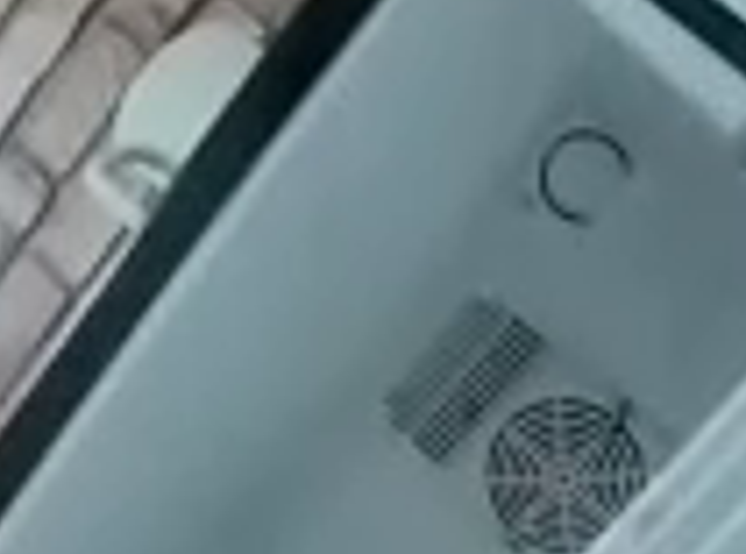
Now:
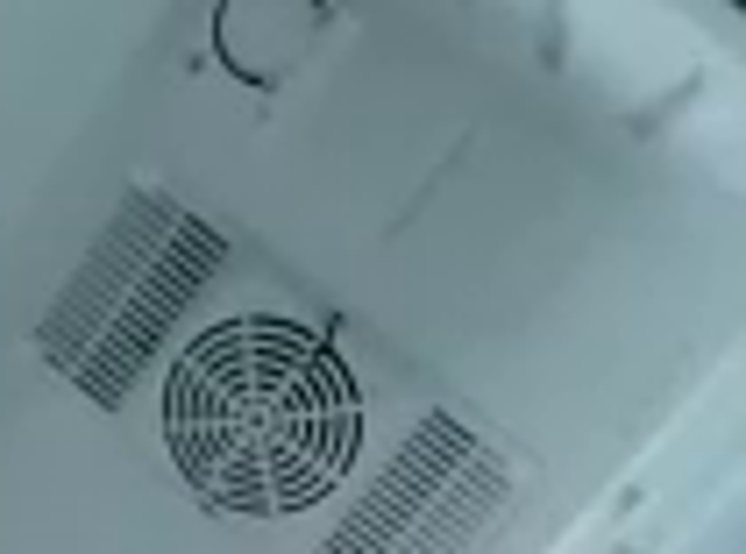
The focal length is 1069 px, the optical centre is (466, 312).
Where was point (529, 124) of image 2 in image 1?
out of view
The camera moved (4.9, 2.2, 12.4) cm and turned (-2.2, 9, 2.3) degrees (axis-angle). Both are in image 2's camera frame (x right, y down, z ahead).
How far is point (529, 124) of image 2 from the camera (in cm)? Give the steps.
Match in image 1: out of view, so can't triangulate
Depth by eye: about 40.1 cm
